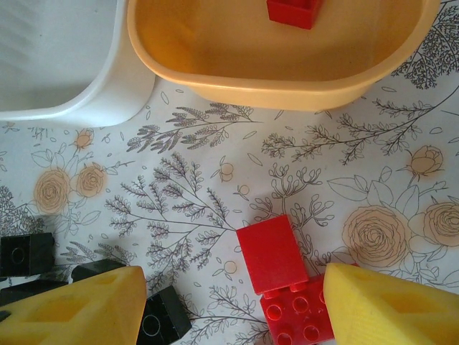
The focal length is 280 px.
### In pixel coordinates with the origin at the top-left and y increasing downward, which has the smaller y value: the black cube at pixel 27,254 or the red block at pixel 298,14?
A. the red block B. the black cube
A

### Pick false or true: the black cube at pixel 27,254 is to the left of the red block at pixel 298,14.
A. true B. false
A

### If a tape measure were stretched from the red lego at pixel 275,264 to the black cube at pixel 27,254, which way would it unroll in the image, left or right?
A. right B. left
B

